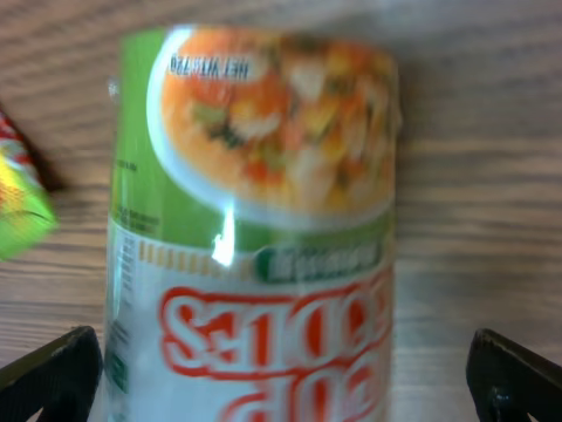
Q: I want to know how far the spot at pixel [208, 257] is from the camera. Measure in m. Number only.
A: 0.075
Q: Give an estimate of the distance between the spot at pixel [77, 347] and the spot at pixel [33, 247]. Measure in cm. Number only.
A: 13.0
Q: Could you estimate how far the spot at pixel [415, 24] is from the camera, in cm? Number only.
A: 11.9
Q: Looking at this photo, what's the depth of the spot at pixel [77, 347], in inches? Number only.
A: 3.4
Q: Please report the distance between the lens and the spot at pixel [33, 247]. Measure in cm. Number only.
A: 18.9
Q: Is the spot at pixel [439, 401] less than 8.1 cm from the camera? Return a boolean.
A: false
